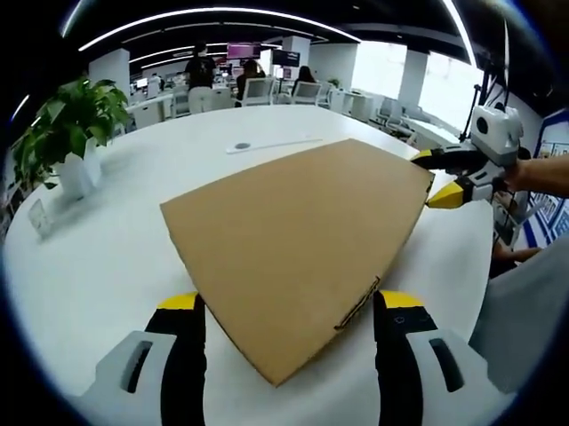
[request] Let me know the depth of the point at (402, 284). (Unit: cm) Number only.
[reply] 19.2
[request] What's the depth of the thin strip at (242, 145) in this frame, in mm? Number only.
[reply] 460
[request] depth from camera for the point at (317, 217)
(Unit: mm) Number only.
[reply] 129
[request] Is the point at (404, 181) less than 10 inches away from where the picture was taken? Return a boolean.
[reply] true
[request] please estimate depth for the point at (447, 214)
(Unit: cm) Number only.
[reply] 31.4
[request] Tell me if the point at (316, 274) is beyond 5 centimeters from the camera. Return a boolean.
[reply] true
